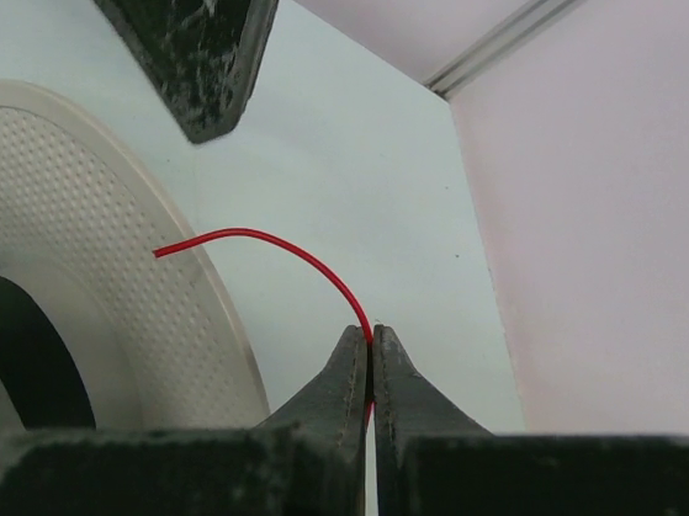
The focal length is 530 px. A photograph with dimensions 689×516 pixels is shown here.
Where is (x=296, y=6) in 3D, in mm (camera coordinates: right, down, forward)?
(-53, -280, 601)

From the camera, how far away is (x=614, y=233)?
1.890 feet

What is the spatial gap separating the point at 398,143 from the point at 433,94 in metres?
0.165

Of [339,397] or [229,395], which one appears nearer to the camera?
[339,397]

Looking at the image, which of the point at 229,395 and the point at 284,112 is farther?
the point at 284,112

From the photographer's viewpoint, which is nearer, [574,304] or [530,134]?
[574,304]

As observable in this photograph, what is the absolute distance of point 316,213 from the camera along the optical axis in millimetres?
482

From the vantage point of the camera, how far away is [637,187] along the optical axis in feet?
1.860

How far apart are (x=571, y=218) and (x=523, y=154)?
116 mm

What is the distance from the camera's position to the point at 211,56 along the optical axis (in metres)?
0.121

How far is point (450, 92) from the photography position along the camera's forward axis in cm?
80.2

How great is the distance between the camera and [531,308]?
0.631m

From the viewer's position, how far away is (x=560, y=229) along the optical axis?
62.5 centimetres

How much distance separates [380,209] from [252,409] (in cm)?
42.1

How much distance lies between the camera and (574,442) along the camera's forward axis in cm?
3.3

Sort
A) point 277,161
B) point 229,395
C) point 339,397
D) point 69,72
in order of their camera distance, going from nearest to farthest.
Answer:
point 339,397 → point 229,395 → point 69,72 → point 277,161

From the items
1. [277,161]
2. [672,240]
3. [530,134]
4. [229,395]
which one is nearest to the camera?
[229,395]

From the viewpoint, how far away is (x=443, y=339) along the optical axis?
1.770 ft

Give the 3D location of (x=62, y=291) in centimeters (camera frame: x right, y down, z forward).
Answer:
(-8.8, 1.0, 17.0)

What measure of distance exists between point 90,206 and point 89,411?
6.2cm

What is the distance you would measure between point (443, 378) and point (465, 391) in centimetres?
3.9

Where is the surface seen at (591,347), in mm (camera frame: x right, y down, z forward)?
(273, 99, 568)

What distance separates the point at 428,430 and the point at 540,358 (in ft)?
1.917
